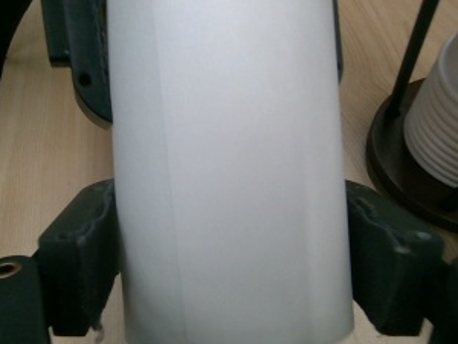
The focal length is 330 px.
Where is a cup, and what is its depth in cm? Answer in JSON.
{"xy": [228, 176], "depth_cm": 6.8}
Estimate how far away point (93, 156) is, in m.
0.248
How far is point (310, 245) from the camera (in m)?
0.071
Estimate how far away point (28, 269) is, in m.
0.066
